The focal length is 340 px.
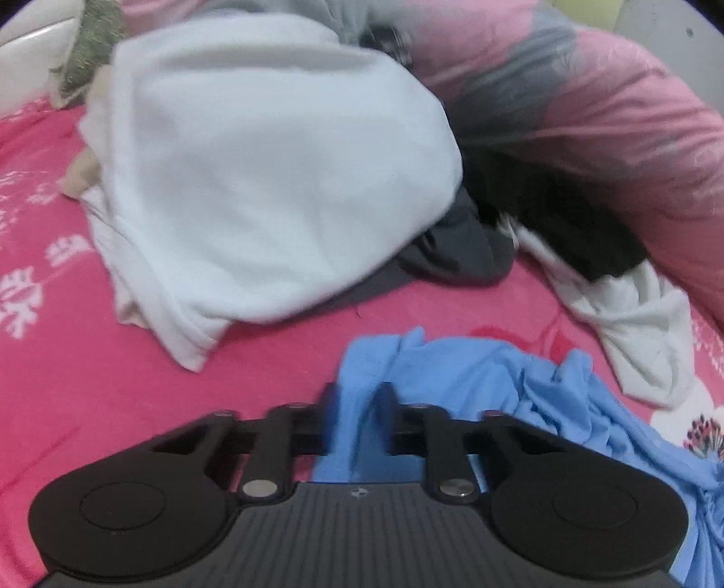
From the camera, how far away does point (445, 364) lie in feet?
0.521

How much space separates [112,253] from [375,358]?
0.552 ft

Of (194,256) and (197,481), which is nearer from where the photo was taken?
(197,481)

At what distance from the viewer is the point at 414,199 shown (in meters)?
0.211

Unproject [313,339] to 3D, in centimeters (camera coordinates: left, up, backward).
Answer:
(2.6, -1.6, -18.5)

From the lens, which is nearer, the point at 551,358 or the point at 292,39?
the point at 292,39

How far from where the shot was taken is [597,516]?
0.042 m

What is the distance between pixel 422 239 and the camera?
9.03 inches

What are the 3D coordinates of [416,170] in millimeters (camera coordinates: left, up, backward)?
(-37, 95, -214)

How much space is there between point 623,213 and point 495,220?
0.259m

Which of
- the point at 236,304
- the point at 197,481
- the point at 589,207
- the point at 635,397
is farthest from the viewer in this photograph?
the point at 589,207

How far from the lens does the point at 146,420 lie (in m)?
0.128

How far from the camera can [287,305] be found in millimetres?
175

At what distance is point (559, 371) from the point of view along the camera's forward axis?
0.585 feet

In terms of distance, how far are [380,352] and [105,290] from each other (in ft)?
0.560

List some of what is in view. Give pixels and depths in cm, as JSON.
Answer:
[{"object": "blue garment", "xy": [497, 375], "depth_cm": 16.4}, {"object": "pink quilt", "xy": [611, 113], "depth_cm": 26.0}]

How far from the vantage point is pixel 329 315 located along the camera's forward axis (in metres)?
0.200

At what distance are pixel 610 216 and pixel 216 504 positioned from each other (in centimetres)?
35.9
